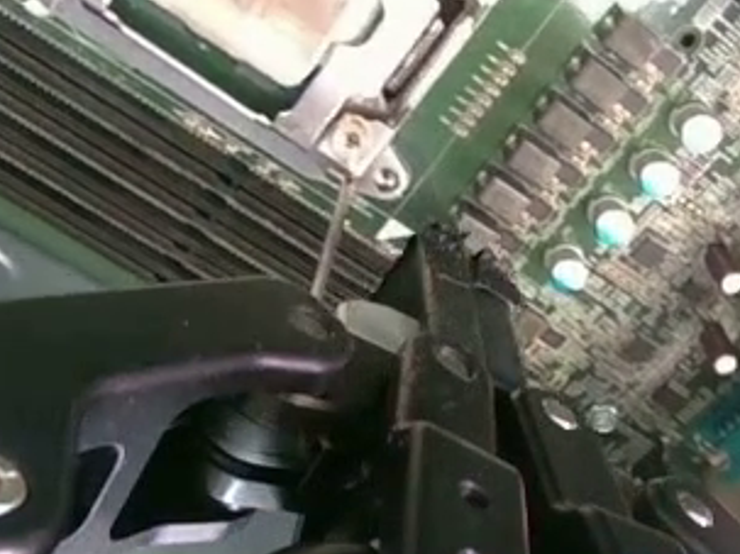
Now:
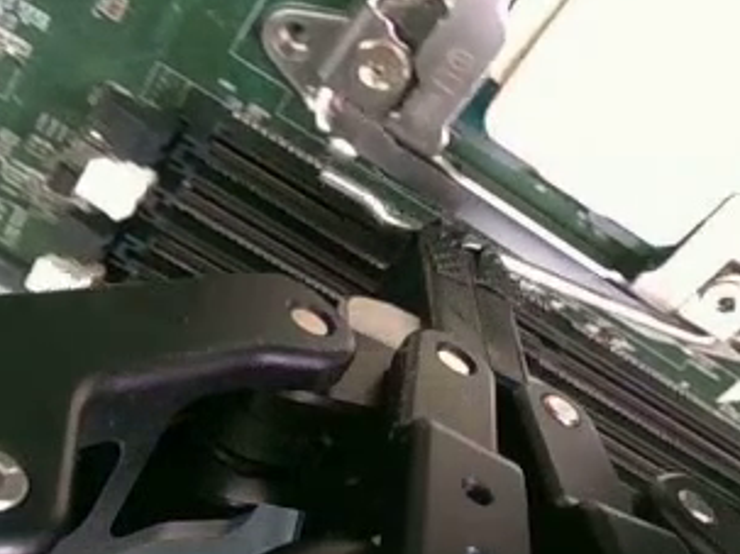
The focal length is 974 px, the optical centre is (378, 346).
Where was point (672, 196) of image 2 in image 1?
[289, 44]
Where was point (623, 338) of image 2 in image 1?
[289, 178]
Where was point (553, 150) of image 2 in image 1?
[192, 4]
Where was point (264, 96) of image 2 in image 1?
out of view
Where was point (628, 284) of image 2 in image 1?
[274, 124]
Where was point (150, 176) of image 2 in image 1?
out of view
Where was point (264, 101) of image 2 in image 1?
out of view
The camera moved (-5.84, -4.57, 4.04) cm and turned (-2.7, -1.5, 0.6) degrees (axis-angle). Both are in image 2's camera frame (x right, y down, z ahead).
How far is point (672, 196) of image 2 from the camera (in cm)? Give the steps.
Same point in image 1: (289, 44)
Lens distortion: small
Without the rotation = (289, 44) rotated by (2.7, 1.5, -0.6) degrees = (310, -6)
Parallax in x = 310 - 672 = -362 px
Pixels from centre = 310 - 378 = -68 px
Depth = (focal length * move right - pixels from centre * move ahead) / parallax = (974 * (-5.84) - (-68) * 4.04) / (-362) = (-5688.16 - (-274.72)) / (-362) = -5413.44 / (-362) = 15.0 cm
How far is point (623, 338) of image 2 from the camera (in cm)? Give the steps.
Same point in image 1: (289, 178)
Lens distortion: small
Without the rotation = (289, 178) rotated by (2.7, 1.5, -0.6) degrees = (312, 132)
Parallax in x = 312 - 623 = -311 px
Pixels from centre = 312 - 378 = -66 px
Depth = (focal length * move right - pixels from centre * move ahead) / parallax = (974 * (-5.84) - (-66) * 4.04) / (-311) = (-5688.16 - (-266.64)) / (-311) = -5421.52 / (-311) = 17.4 cm
